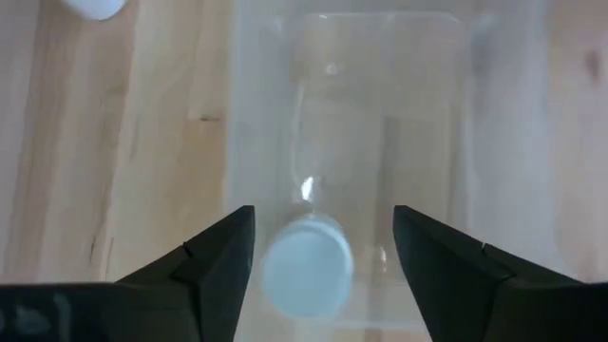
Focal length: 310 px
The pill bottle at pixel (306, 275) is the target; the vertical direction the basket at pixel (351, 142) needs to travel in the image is down.
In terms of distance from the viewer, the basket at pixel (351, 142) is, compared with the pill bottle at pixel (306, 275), farther.
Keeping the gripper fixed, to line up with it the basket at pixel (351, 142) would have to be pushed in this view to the left.
